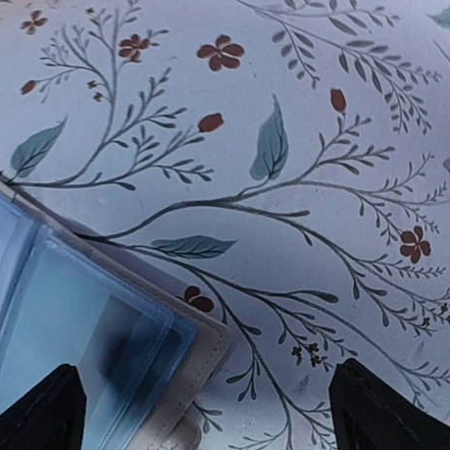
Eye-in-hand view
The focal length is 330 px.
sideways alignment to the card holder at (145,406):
2.4 cm to the left
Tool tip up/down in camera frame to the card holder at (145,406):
down
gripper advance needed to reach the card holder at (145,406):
1.0 cm
